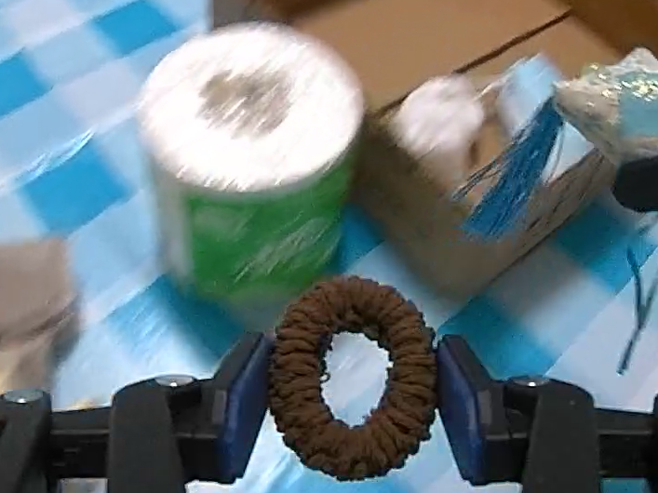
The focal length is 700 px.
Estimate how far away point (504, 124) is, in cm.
42.2
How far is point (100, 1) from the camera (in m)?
0.497
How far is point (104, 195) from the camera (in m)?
0.381
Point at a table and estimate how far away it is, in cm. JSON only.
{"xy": [8, 55], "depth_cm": 44.7}
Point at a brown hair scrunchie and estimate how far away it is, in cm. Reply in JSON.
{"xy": [350, 379], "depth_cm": 32.7}
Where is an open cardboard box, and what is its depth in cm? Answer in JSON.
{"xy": [455, 8], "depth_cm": 50.8}
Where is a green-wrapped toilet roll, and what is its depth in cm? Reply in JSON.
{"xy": [253, 156], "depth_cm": 28.0}
